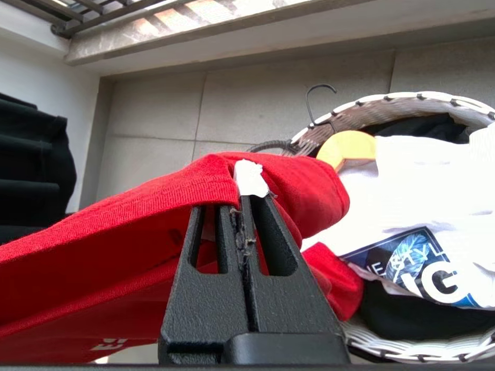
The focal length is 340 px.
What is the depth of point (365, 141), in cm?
49.3
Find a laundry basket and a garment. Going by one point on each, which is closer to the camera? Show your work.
Laundry basket: pixel (376, 109), depth: about 51.0 cm
Garment: pixel (432, 230), depth: about 42.0 cm
Compare the depths: 42.0 < 51.0
Answer: garment
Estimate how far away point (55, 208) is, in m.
0.686
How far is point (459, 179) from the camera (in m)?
0.397
